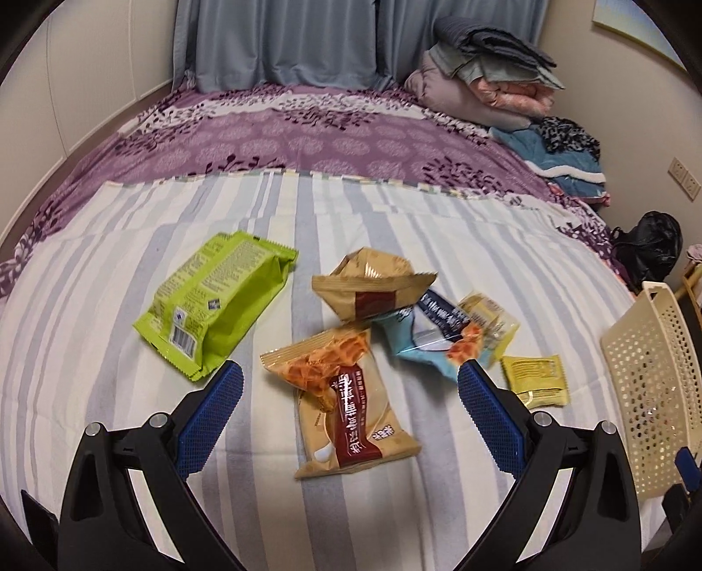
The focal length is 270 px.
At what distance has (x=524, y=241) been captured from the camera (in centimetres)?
37.2

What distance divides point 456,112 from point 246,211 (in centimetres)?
105.7

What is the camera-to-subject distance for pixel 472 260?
0.305 m

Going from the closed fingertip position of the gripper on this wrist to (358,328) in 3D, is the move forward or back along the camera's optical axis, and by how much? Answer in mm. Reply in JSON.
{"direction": "forward", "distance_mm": 58}

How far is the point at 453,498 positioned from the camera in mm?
139

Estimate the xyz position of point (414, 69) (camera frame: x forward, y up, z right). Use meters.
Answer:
(1.022, 1.120, 0.342)

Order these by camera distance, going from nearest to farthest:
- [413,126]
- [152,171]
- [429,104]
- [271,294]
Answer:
1. [271,294]
2. [152,171]
3. [413,126]
4. [429,104]

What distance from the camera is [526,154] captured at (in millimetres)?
846

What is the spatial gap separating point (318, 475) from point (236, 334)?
12.2cm

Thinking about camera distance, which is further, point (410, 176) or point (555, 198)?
point (555, 198)

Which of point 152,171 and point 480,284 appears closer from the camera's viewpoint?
point 480,284

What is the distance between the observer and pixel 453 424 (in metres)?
0.176

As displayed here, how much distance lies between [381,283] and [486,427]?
0.352ft

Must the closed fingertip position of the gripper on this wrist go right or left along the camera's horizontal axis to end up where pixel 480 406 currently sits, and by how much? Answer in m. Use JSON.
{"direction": "right", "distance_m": 0.050}

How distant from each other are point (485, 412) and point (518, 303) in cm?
23.8

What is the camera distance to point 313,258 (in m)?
0.276

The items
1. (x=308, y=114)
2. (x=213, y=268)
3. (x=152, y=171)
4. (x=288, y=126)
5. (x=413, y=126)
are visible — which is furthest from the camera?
(x=413, y=126)

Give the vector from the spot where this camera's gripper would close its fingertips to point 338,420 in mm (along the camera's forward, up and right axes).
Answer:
(11, -41, -5)

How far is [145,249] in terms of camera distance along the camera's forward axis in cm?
25.9

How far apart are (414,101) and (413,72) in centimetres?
26.0

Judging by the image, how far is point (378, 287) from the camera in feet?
0.551

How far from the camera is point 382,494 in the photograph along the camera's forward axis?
141mm

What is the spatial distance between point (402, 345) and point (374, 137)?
0.667 metres

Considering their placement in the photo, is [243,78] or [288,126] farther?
[243,78]

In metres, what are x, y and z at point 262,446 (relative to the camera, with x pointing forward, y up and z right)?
(0.153, -0.107, -0.058)

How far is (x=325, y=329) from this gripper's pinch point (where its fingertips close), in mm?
91

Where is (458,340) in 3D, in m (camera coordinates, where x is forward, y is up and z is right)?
(0.190, -0.040, 0.083)
